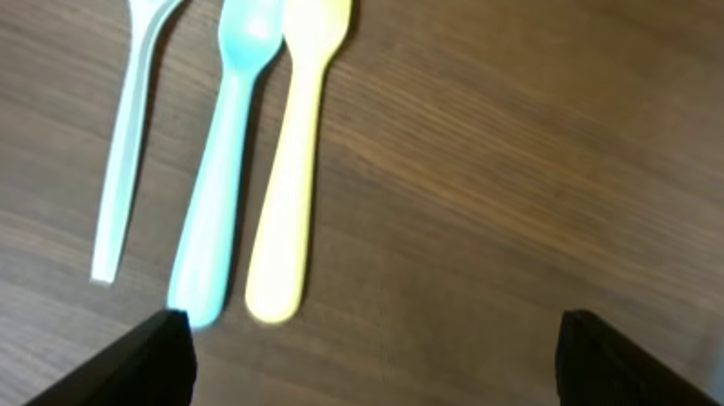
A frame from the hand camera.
Gripper direction (vertical, image) to get away from the blue fork located at (253, 6): down.
The correct sideways move for the gripper to line up with the blue fork located at (253, 6) is to the left.
Side of the gripper the yellow fork located at (317, 8) is on (as seen in the image): left
